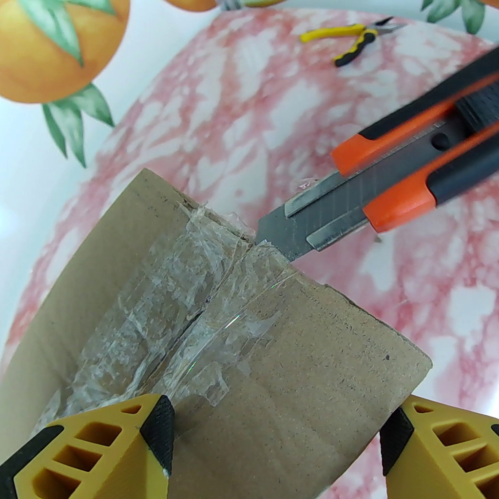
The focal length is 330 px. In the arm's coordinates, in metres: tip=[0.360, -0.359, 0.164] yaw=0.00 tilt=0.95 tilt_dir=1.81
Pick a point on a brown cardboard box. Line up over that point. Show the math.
Brown cardboard box: pixel (279, 378)
Where the gripper would land: (258, 402)
Gap right in the image: about 0.009 m
Gap up in the image: about 0.007 m
Image right, in the arm's axes = (cos(yaw), sin(yaw)) = (cos(0.00), sin(0.00)) = (1.000, 0.000)
Image up, in the arm's axes = (-sin(yaw), cos(yaw)) = (0.000, 1.000)
Move = gap right * image right + gap up * image up = 0.009 * (1.000, 0.000) + 0.007 * (0.000, 1.000) = (0.009, 0.007) m
Goal = tip + move = (0.360, -0.359) + (0.009, 0.007) = (0.369, -0.352) m
Length of the move = sqrt(0.009^2 + 0.007^2) = 0.011 m
Lined up to begin with (within 0.02 m)? 0.011 < 0.02, so yes
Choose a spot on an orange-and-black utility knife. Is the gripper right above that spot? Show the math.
Orange-and-black utility knife: pixel (429, 151)
Where the gripper would land: (258, 402)
Gap right in the image: about 0.061 m
Gap up in the image: about 0.069 m
Image right, in the arm's axes = (cos(yaw), sin(yaw)) = (cos(0.00), sin(0.00)) = (1.000, 0.000)
Image up, in the arm's axes = (-sin(yaw), cos(yaw)) = (0.000, 1.000)
Move = gap right * image right + gap up * image up = 0.061 * (1.000, 0.000) + 0.069 * (0.000, 1.000) = (0.061, 0.069) m
Goal = tip + move = (0.360, -0.359) + (0.061, 0.069) = (0.421, -0.290) m
Length of the move = sqrt(0.061^2 + 0.069^2) = 0.092 m
Lined up (within 0.02 m)? 0.092 >= 0.02, so no
